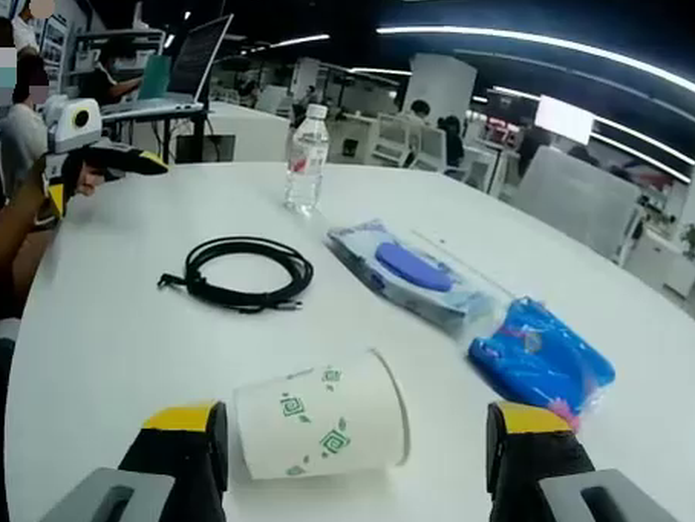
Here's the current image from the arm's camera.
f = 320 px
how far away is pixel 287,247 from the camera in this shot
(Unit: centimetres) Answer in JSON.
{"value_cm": 38.9}
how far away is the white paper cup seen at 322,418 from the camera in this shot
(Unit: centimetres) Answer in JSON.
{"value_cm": 14.3}
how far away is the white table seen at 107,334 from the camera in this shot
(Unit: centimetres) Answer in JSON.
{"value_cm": 21.5}
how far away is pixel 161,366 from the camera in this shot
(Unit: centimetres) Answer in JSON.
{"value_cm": 20.7}
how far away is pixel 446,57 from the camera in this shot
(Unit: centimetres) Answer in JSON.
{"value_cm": 422.8}
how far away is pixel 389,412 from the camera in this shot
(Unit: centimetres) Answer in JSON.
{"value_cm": 14.7}
